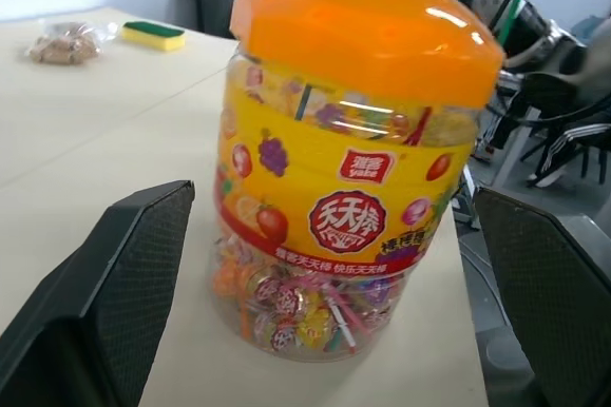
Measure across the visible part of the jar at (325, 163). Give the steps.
True size ≈ 10.6 cm
Edges: (218, 151), (458, 178)
Size in pixels = √((458 − 218)² + (178 − 151)²) = 242 px
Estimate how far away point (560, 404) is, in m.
0.068
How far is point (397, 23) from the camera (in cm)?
13.6
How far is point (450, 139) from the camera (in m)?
0.158
